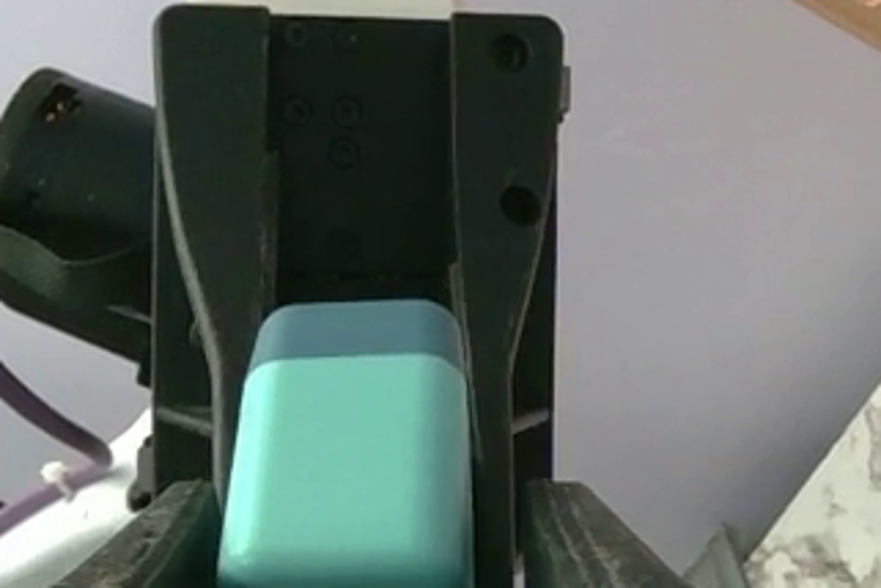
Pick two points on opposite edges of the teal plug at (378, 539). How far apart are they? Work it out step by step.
True span ≈ 2.5 cm
Edges: (223, 539), (470, 539)
Span in the image = 470 − 223 = 247 px
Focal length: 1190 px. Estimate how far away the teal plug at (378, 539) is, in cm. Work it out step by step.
Distance = focal length × true span / span in the image = 1190 × 2.5 / 247 = 12.0 cm
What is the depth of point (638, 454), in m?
0.795
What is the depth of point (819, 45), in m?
0.686
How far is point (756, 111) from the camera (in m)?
0.703
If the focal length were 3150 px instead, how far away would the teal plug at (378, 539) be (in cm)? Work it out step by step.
Distance = focal length × true span / span in the image = 3150 × 2.5 / 247 = 31.9 cm
